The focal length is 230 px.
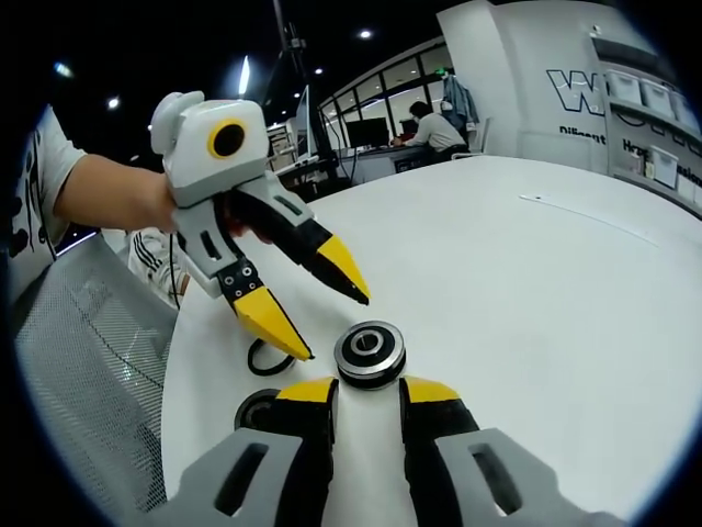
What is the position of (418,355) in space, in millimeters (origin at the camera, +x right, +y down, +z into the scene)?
(36, 53, 135)

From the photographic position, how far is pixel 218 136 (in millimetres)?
103

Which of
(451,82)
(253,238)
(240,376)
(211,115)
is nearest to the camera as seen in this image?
(211,115)

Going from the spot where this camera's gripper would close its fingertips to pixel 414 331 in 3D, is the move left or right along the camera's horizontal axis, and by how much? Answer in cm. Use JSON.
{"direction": "right", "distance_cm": 3.2}

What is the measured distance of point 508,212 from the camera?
11.33 inches

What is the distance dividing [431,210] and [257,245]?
321 mm

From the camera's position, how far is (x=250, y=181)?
15.8 centimetres

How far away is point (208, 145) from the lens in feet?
0.330

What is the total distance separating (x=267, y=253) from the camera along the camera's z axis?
357mm

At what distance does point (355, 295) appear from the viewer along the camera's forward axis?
0.500 ft

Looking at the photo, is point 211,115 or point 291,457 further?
point 211,115

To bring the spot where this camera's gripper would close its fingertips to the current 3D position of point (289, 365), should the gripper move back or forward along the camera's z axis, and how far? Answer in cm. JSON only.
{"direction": "forward", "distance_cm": 2.4}

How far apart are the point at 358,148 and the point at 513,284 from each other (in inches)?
101.69

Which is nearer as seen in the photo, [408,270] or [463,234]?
[408,270]

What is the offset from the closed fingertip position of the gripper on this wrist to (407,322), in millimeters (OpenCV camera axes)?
(29, -24, 37)

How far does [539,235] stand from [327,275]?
9.70 inches

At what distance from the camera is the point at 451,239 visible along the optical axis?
0.254 metres

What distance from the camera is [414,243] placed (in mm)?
267

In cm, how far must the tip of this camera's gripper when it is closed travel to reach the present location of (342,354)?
2.0

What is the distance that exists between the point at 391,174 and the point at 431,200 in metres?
1.753

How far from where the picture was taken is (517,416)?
79 mm

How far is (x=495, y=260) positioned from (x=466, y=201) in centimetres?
20.4

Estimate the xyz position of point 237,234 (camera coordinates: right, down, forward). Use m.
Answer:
(-0.115, -0.033, 0.192)

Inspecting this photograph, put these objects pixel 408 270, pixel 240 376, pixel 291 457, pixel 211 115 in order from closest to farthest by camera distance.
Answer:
pixel 291 457
pixel 211 115
pixel 240 376
pixel 408 270

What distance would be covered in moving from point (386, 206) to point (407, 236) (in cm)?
14.9

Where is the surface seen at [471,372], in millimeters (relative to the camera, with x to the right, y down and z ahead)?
(63, 59, 113)

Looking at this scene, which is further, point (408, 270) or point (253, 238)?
point (253, 238)
